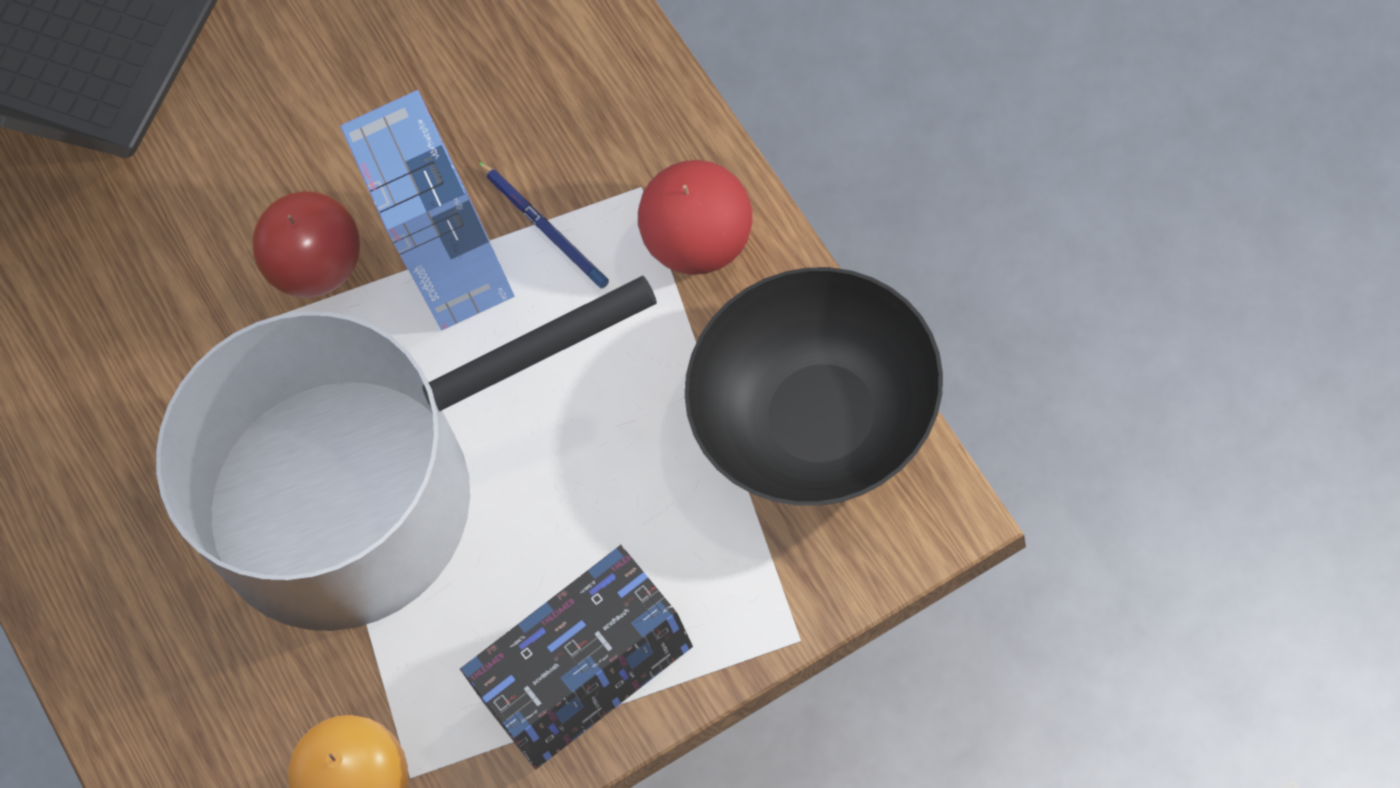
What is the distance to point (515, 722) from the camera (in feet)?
6.690

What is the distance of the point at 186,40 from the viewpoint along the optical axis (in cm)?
237.0

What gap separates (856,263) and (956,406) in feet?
0.628

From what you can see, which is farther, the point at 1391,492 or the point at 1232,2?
the point at 1232,2

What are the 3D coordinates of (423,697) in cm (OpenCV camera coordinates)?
(-19.4, 21.2, 213.5)

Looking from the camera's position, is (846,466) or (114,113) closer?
(846,466)

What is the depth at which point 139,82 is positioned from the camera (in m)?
2.361

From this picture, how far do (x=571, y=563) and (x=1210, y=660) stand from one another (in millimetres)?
944

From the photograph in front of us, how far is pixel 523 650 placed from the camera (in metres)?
2.059

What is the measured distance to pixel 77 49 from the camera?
2380mm

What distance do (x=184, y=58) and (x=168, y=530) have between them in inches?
15.44

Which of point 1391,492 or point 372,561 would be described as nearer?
point 372,561

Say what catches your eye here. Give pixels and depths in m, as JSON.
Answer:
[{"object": "pot", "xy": [335, 458], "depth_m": 2.215}, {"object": "box", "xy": [427, 210], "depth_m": 2.096}]

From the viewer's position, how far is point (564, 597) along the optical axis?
206.9 centimetres

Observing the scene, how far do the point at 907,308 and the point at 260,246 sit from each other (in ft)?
1.565

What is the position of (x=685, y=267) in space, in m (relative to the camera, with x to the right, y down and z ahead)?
(-0.010, -0.091, 2.193)

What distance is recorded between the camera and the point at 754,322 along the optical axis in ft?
7.151

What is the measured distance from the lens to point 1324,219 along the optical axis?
3.058 m
